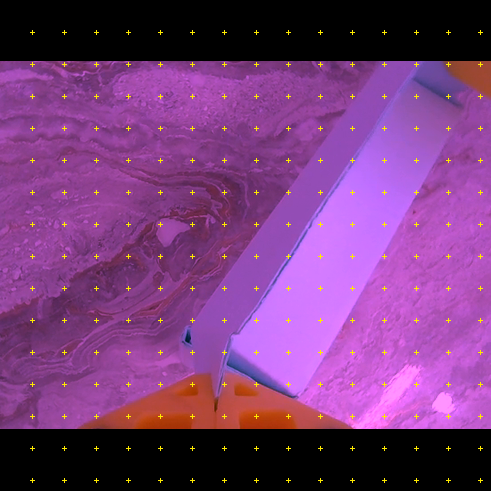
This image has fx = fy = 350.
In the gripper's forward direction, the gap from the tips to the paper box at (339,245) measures 46 mm.
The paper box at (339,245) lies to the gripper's right.
